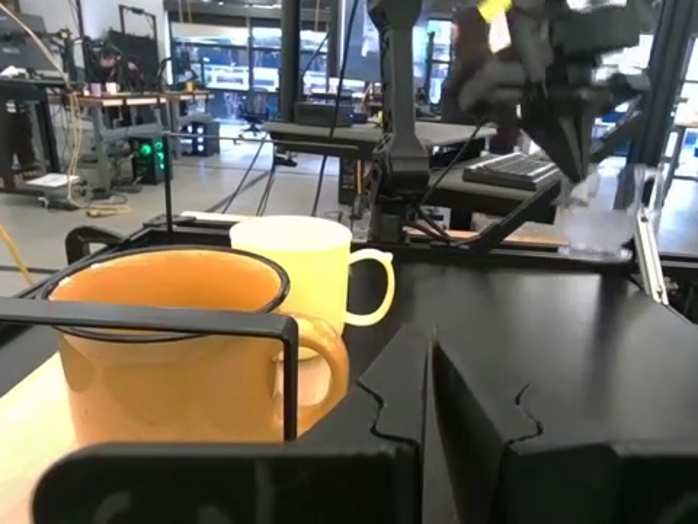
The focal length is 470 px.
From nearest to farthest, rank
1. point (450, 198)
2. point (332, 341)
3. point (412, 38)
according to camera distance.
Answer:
point (332, 341), point (412, 38), point (450, 198)

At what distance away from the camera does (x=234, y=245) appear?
1.054ft

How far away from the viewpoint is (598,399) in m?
0.390

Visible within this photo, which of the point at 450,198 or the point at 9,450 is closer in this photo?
the point at 9,450

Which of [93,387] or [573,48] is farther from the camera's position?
[573,48]

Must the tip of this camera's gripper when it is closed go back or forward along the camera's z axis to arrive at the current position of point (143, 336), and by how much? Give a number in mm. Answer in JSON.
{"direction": "forward", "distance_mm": 92}

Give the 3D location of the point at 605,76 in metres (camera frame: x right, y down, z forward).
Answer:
(0.232, -0.168, 0.407)

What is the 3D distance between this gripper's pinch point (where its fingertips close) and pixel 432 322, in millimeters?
421

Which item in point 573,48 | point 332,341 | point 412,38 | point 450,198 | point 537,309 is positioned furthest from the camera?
point 450,198

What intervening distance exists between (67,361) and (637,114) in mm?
722

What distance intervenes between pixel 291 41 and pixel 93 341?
43.72 inches

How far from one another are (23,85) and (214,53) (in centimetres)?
174.1

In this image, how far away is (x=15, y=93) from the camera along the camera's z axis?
3822 millimetres

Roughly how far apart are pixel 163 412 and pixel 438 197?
2.860 feet

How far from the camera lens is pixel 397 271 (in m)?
0.664

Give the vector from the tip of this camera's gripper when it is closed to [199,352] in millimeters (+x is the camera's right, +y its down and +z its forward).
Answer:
(-83, 19, 101)

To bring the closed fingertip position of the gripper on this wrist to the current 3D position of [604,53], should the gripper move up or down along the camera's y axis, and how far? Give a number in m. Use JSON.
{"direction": "up", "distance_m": 0.195}

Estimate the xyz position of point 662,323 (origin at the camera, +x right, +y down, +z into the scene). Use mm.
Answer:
(376, 74, 532)

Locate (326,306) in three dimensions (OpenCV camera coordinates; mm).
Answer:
(-15, 31, 332)

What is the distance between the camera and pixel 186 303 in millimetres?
287

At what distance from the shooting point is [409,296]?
0.582 m

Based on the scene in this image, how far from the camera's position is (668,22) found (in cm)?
58.9

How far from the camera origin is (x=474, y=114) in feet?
1.332

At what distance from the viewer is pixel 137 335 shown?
200 millimetres

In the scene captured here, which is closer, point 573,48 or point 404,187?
point 573,48

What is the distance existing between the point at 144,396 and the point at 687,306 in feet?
2.631

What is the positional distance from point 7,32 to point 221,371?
15.671ft
